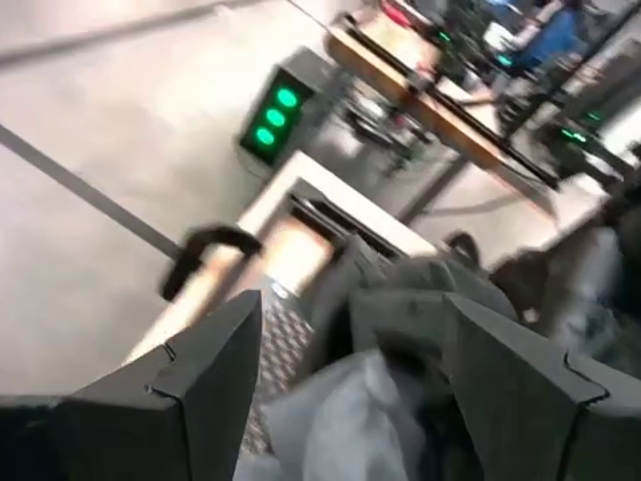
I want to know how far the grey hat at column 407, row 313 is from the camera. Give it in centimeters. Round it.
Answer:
Roughly 21 cm
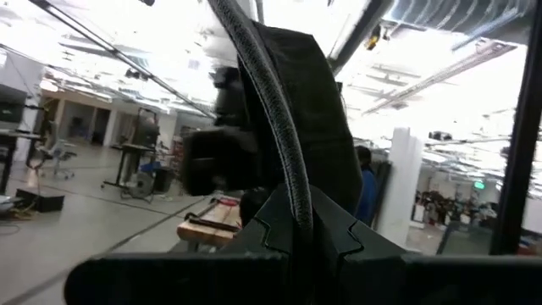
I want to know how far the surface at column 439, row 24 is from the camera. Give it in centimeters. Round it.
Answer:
Roughly 216 cm
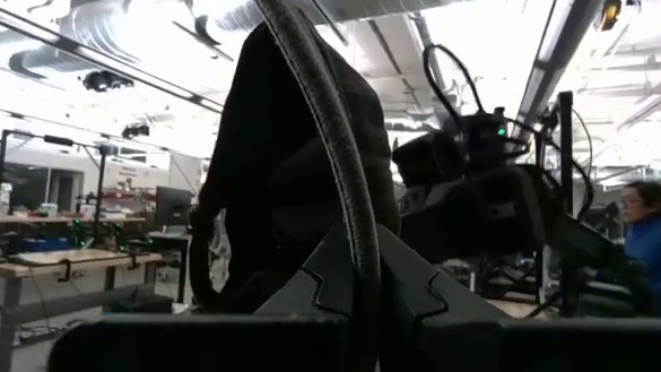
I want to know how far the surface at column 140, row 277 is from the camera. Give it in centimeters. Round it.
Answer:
Roughly 350 cm
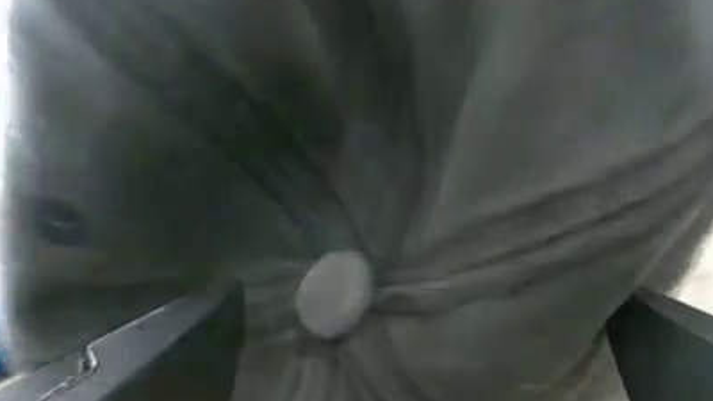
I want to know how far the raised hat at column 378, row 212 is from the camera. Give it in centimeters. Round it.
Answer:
Roughly 10 cm
